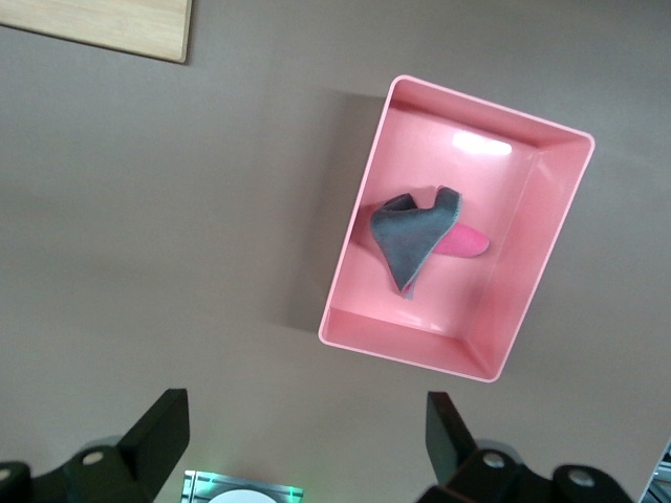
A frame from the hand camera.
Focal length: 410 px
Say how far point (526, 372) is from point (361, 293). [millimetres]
Roughly 295 millimetres.
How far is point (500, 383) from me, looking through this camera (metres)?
That's 0.636 metres.
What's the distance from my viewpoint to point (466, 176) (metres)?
About 0.558 metres from the camera.
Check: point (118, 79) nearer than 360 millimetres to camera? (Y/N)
N.
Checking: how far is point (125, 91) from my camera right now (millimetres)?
Close to 512 millimetres.
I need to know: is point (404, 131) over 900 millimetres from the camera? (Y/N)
N.
